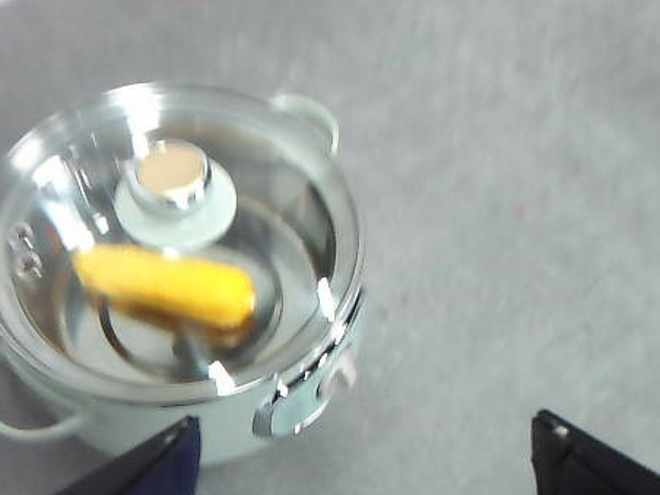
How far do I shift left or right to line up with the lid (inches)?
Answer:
Left 4.6 inches
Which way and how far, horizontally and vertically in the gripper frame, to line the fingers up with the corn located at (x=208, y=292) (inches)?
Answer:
Left 4.5 inches, down 3.6 inches
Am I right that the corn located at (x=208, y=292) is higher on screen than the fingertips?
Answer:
Yes
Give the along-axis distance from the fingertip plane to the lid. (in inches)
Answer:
10.4 inches
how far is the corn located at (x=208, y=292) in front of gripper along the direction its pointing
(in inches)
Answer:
13.3 inches
